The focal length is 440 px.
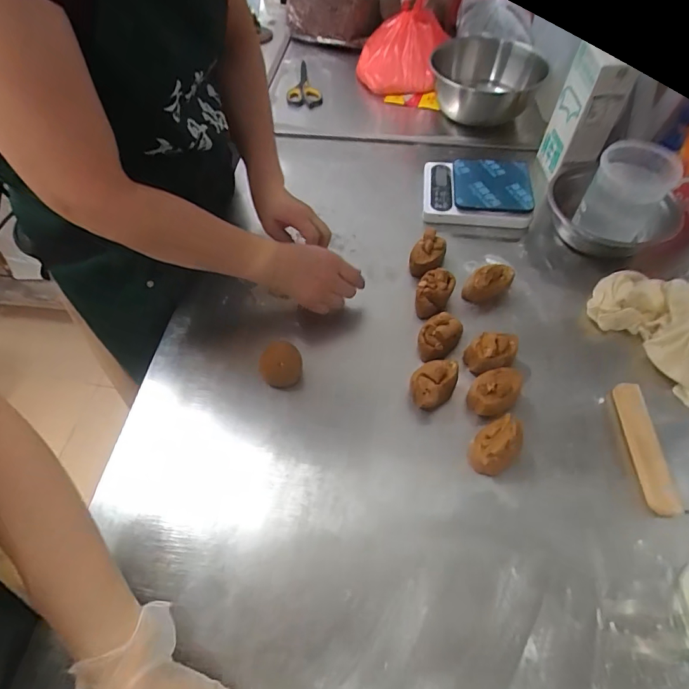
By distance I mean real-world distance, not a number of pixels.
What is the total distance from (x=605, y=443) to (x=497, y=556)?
18.8cm

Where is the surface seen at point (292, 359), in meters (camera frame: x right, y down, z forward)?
(-0.064, 0.018, 0.540)

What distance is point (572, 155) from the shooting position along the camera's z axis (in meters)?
0.733

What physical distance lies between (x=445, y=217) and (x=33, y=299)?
1.508 meters

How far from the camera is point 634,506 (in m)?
0.465

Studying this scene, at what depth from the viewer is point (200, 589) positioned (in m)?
0.431

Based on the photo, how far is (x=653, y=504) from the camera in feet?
1.521

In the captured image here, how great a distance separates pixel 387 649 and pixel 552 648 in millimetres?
151

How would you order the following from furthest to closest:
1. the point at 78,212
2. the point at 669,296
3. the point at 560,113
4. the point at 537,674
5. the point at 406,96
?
the point at 406,96
the point at 560,113
the point at 669,296
the point at 78,212
the point at 537,674

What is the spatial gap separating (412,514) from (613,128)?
67.5 cm

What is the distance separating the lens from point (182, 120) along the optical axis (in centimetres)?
49.1

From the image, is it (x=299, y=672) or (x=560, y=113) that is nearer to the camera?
(x=299, y=672)

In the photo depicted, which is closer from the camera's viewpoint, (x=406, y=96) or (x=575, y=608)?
(x=575, y=608)

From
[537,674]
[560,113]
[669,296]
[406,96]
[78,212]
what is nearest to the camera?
[537,674]

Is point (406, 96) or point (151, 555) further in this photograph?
point (406, 96)

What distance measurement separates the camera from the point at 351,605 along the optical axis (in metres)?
0.422

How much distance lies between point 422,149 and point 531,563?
708 mm

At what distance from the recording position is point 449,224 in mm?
715

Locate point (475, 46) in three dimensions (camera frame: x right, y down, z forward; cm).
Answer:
(25.2, -57.2, 83.8)

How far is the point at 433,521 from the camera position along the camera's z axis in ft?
1.516

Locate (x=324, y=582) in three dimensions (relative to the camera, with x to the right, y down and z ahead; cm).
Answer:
(-2.0, 23.7, 43.3)

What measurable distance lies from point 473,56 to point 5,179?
816mm

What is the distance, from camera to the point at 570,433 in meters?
0.512
